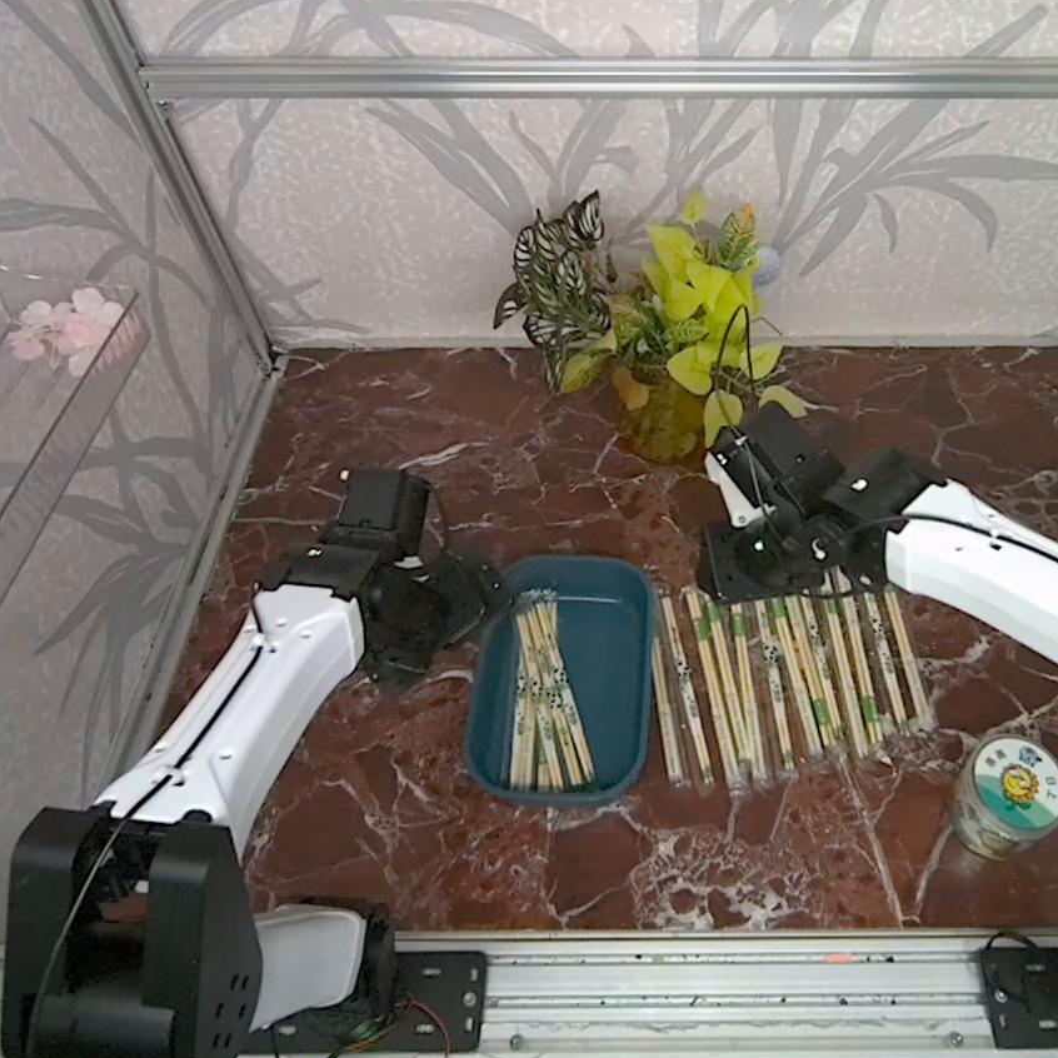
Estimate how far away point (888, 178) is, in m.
1.082
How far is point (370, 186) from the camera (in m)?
1.086
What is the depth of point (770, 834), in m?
0.839
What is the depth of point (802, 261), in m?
1.181
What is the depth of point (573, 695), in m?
0.910
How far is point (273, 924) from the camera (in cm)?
55.4
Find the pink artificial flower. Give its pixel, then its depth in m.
(86, 332), 0.773 m
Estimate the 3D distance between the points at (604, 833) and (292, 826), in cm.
28.7
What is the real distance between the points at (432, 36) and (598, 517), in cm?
54.4
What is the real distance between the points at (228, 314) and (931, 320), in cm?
92.2
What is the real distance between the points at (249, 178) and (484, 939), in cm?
84.4
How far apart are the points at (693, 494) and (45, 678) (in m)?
0.670
